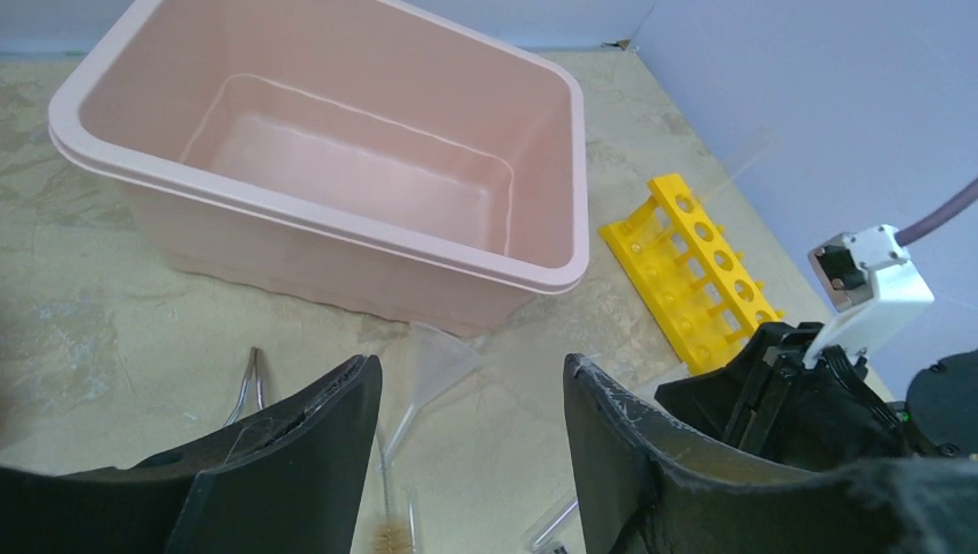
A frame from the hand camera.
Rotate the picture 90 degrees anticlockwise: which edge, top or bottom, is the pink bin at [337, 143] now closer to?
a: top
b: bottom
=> b
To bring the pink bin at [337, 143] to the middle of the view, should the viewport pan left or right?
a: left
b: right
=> a
